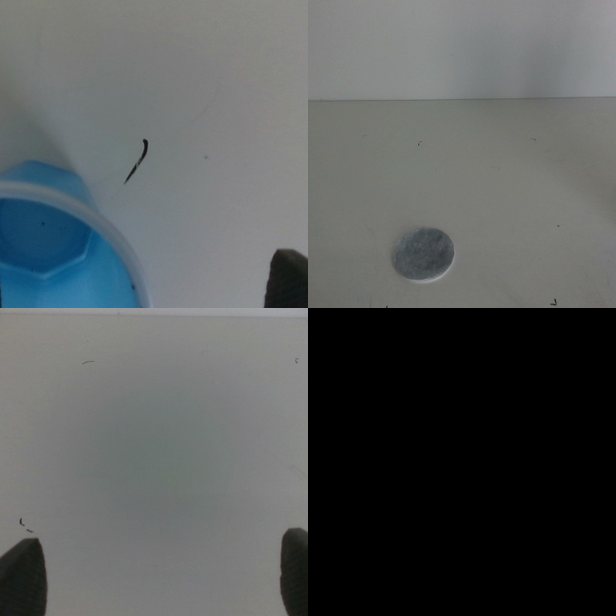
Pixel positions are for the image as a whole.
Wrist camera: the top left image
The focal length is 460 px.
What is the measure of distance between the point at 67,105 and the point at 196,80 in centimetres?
5.3

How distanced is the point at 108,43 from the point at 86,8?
0.015m

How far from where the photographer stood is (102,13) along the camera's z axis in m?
0.178

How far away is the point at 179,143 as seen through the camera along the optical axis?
0.192 m

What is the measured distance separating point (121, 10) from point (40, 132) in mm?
57

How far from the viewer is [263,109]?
195 mm

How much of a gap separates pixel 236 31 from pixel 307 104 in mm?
43

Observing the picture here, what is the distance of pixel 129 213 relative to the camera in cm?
19.5

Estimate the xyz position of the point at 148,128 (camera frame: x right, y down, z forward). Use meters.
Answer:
(-0.002, -0.010, 0.189)

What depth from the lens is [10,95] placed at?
0.585ft

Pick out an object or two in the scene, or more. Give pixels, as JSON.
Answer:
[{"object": "cup", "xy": [3, 272]}]

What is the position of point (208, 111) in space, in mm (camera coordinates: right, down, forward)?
(22, -17, 192)

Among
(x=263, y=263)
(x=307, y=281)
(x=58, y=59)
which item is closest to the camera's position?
(x=307, y=281)

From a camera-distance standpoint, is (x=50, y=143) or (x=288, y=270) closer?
(x=288, y=270)

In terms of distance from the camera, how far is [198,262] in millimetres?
204

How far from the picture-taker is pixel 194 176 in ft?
0.643

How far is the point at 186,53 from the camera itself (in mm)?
186

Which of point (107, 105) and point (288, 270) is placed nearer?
point (288, 270)
